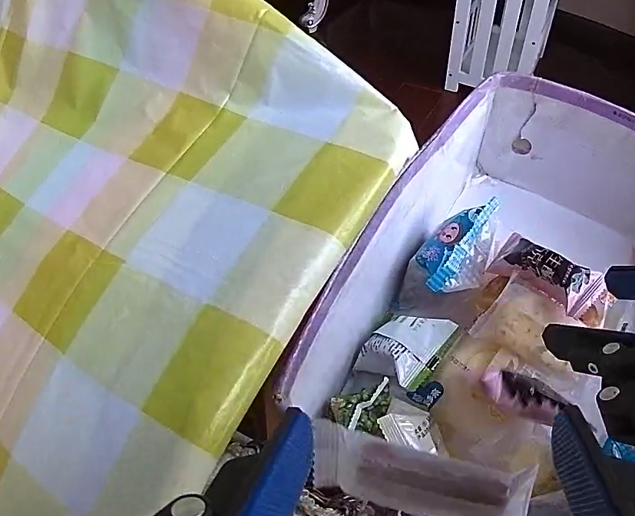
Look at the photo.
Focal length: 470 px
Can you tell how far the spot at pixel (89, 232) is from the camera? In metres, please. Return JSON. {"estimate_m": 0.245}
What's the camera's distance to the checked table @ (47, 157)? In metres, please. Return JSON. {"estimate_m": 0.288}
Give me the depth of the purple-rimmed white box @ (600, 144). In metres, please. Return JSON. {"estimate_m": 0.328}
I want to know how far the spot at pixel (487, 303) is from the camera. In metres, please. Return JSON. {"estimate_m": 0.299}
